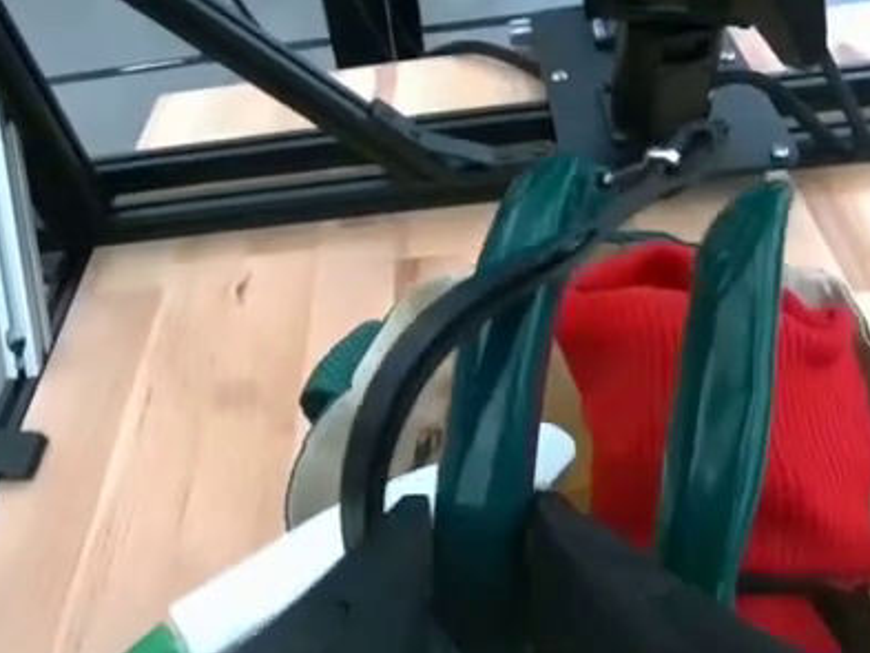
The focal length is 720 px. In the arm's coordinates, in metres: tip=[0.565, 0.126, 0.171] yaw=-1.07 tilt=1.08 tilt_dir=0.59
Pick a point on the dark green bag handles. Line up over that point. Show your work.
Dark green bag handles: at (496, 328)
Going straight down, the gripper lands at: (479, 522)
Offset right in the picture: about 0.005 m
Offset up in the picture: about 0.018 m
Picture right, in the arm's axes = (cos(yaw), sin(yaw)) = (cos(-1.07), sin(-1.07)) = (0.480, -0.877)
Picture up, in the arm's axes = (-sin(yaw), cos(yaw)) = (0.877, 0.480)
Move = offset right * picture right + offset up * picture up = 0.005 * (0.480, -0.877) + 0.018 * (0.877, 0.480) = (0.018, 0.004) m
Goal = tip + move = (0.565, 0.126) + (0.018, 0.004) = (0.583, 0.130) m
Length of the move = sqrt(0.018^2 + 0.004^2) = 0.018 m
Lined up before the move (within 0.02 m)? 0.018 < 0.02, so yes
